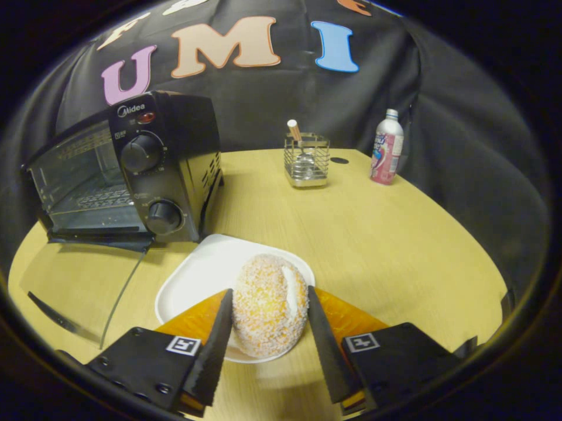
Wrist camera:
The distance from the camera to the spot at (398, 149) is 32 centimetres.
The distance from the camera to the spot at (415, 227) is 25 centimetres.
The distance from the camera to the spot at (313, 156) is 34 centimetres.
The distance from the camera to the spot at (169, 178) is 15 centimetres.
